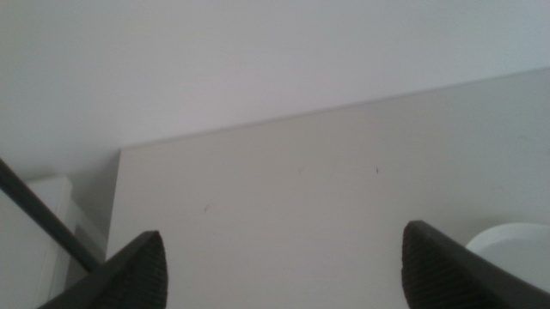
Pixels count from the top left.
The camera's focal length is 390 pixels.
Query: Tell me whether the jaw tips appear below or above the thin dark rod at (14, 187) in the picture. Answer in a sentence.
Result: In the picture, the jaw tips are below the thin dark rod at (14, 187).
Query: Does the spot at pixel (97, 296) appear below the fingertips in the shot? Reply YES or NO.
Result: YES.
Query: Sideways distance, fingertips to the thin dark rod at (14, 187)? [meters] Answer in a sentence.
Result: To line the gripper up with the thin dark rod at (14, 187), it needs to move 0.250 m left.
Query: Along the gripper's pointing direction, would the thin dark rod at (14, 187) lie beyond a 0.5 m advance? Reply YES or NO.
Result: NO.
